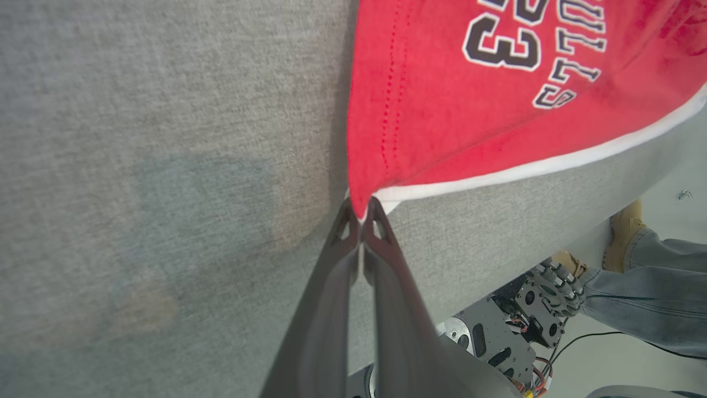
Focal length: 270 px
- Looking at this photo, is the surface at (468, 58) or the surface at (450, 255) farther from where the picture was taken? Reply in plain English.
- The surface at (450, 255) lies farther out.
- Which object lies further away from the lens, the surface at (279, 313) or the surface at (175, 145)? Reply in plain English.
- The surface at (279, 313), I'd say.
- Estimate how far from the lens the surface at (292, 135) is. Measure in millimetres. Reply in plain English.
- 96 mm or so.
